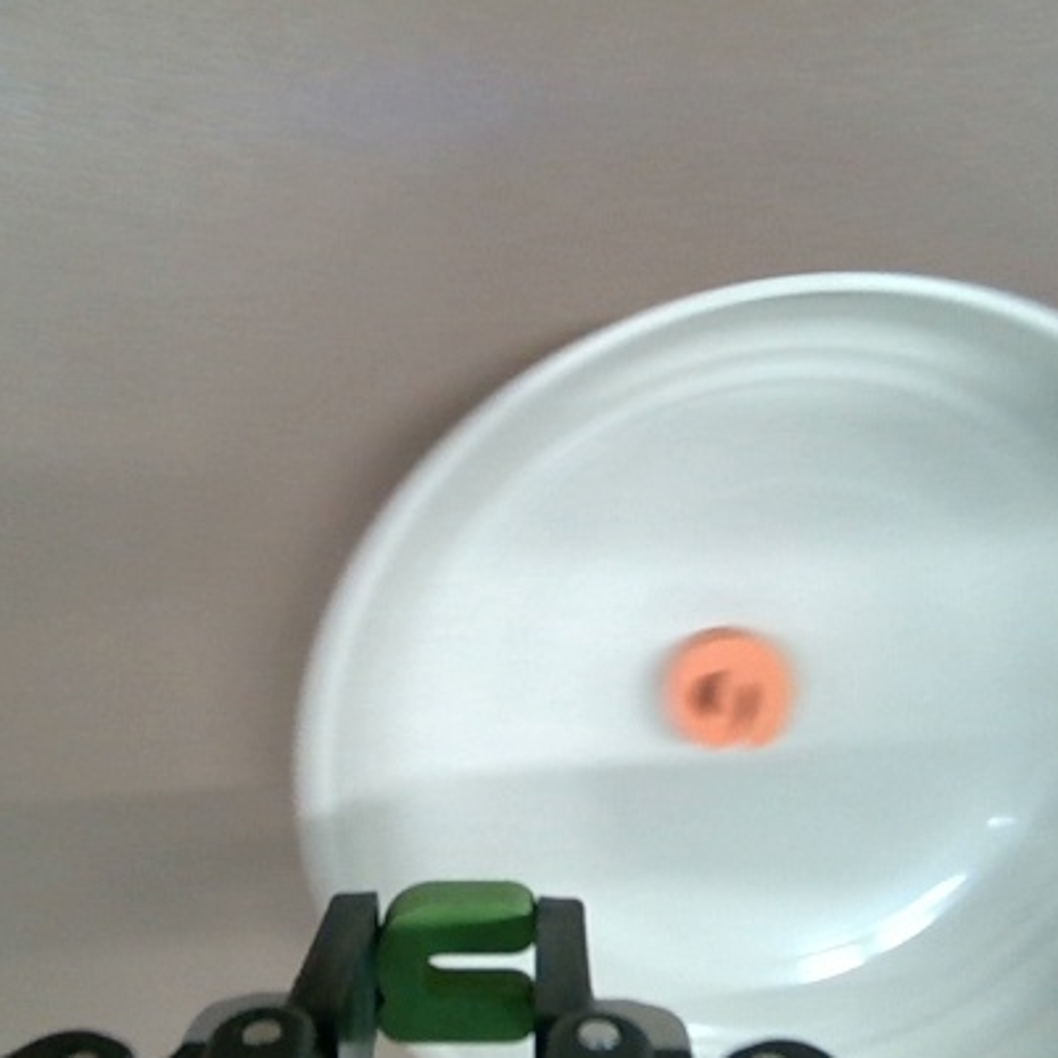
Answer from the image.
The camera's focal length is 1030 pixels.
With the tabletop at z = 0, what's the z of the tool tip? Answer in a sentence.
To bring its tips level with the tabletop, the hand must descend 2.6 in.

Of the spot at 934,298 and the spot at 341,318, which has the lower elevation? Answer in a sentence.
Of the spot at 934,298 and the spot at 341,318, the spot at 341,318 is lower.

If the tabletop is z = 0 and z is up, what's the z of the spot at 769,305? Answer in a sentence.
Relative to the tabletop, the height of the spot at 769,305 is 0.8 in.

